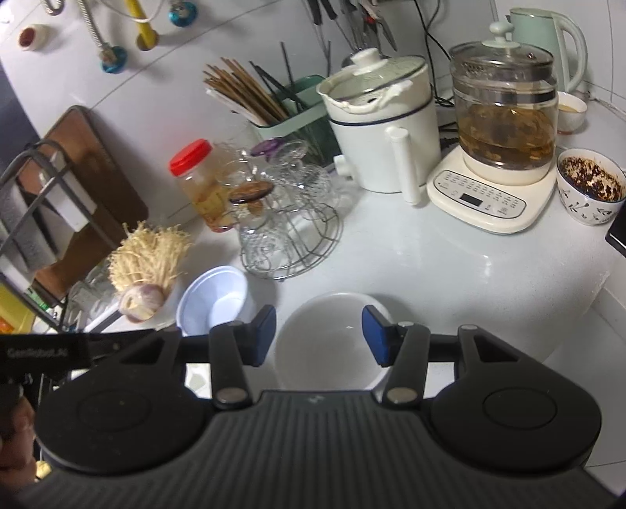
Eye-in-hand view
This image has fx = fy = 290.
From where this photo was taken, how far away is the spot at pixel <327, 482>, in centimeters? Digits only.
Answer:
3.4
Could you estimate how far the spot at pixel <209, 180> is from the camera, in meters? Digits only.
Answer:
0.487
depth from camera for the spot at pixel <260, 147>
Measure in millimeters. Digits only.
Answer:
427
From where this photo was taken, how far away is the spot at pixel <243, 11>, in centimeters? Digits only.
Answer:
41.1
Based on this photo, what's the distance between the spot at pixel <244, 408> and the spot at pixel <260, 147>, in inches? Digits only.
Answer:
16.6
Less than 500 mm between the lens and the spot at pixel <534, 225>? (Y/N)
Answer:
Y
